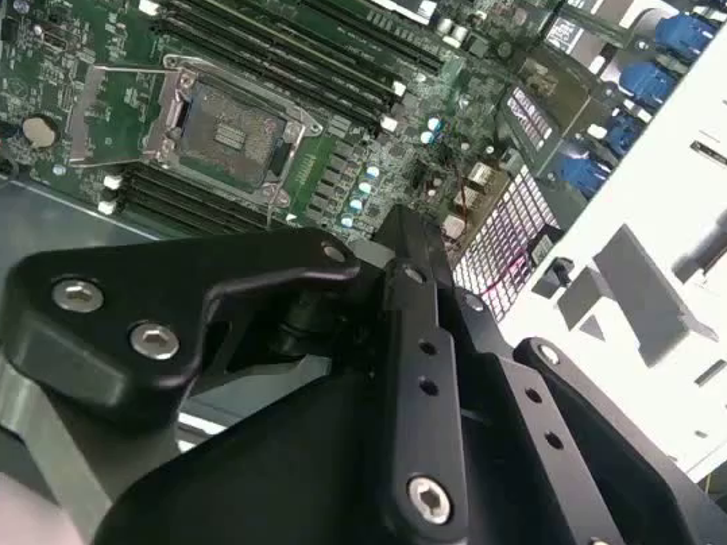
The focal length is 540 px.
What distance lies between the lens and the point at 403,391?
79 millimetres

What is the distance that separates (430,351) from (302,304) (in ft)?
0.092

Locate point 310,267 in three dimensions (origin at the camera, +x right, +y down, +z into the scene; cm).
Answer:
(-1.0, -0.1, 10.2)

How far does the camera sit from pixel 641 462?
9.3cm

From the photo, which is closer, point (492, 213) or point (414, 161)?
point (492, 213)

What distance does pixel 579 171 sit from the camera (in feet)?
0.716

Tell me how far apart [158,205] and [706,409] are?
0.500m

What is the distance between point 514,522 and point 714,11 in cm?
20.2

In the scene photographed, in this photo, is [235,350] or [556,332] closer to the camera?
[235,350]

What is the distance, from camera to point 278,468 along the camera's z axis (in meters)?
0.069

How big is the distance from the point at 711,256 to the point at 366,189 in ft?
0.845

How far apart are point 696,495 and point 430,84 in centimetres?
27.8

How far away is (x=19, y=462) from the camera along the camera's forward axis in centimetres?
7.8

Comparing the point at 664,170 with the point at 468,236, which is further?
the point at 468,236

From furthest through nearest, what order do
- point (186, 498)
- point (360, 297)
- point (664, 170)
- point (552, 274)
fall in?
1. point (552, 274)
2. point (664, 170)
3. point (360, 297)
4. point (186, 498)

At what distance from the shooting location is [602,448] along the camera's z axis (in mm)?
99

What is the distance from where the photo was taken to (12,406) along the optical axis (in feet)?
0.240

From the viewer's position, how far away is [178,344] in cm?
7.2

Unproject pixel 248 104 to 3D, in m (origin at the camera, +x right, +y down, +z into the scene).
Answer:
(-0.071, -0.104, 0.331)

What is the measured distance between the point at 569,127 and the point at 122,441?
0.210 m

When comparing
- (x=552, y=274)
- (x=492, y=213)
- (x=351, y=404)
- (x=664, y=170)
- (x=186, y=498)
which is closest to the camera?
(x=186, y=498)

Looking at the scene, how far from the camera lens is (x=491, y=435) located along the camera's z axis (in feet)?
0.299

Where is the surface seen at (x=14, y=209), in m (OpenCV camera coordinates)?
(-0.224, -0.040, 0.342)
